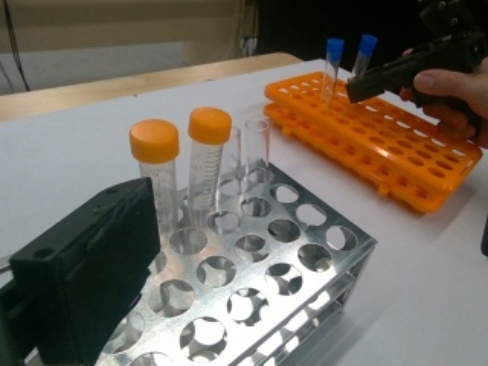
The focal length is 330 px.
**Question:** For my depth test, please say which of the blue cap at (x=369, y=40) and the orange cap at (x=153, y=133) is the farther object. Use a full sentence.
**Answer:** Of the two, the blue cap at (x=369, y=40) and the orange cap at (x=153, y=133), the farther is the blue cap.

**Question:** How broad is the orange cap at (x=153, y=133)? Use a full sentence.
**Answer:** From the image, the width of the orange cap at (x=153, y=133) is estimated at 19 mm.

**Question:** What's the camera depth reading for the blue-capped tube at (x=336, y=43)? Use a full sentence.
**Answer:** Relative to the camera, the blue-capped tube at (x=336, y=43) sits at a depth of 327 mm.

